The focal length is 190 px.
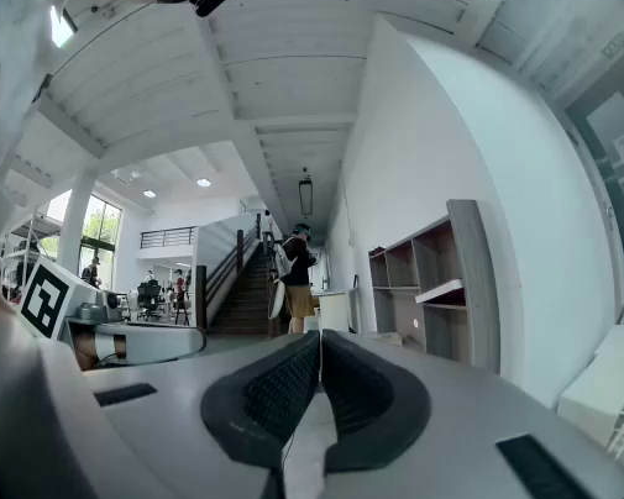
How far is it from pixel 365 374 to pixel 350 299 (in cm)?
278.9

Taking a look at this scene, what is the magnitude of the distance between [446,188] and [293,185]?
2.858 m

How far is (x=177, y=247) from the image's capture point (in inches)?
244.78

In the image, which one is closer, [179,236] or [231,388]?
[231,388]

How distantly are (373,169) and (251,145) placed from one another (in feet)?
4.797

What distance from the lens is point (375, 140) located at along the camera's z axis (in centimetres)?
129.4

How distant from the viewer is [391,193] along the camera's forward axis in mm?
1161

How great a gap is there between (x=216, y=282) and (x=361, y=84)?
4150 mm

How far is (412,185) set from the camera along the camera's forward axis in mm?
892

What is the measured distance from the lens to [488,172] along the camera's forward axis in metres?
0.416

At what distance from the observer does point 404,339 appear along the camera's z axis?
1046mm

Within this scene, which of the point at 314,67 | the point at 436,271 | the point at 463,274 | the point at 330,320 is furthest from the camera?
the point at 330,320

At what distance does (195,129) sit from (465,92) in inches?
90.98

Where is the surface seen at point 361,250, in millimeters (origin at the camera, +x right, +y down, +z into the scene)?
(539, 10, 1990)

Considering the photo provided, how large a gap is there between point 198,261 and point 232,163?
3.078 meters

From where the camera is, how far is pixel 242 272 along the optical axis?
16.058 ft

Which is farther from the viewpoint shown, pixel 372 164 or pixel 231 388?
pixel 372 164

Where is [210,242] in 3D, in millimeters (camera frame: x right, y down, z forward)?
(-2147, -125, 3692)

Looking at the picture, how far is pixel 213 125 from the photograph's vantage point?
5.240ft

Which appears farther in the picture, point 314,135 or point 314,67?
point 314,135

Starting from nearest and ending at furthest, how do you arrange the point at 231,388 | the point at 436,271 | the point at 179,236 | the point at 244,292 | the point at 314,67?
the point at 231,388
the point at 436,271
the point at 314,67
the point at 244,292
the point at 179,236

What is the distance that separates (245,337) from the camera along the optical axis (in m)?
3.208

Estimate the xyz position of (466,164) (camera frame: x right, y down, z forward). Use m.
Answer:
(0.548, -0.295, 0.502)
